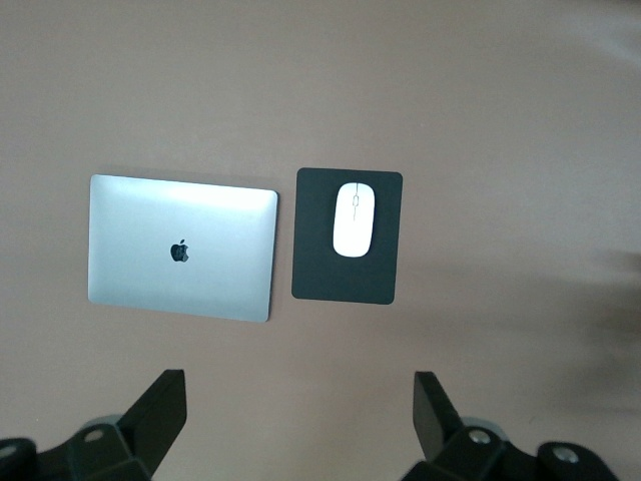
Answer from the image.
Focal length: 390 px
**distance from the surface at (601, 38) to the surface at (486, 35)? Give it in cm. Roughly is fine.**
17 cm

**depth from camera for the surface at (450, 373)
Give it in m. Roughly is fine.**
0.63 m

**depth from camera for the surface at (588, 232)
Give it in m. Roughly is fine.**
0.59 m

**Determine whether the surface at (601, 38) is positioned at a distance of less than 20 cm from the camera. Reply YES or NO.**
NO

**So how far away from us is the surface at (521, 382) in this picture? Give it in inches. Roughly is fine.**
25 in

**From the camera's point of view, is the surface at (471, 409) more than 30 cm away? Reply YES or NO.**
YES

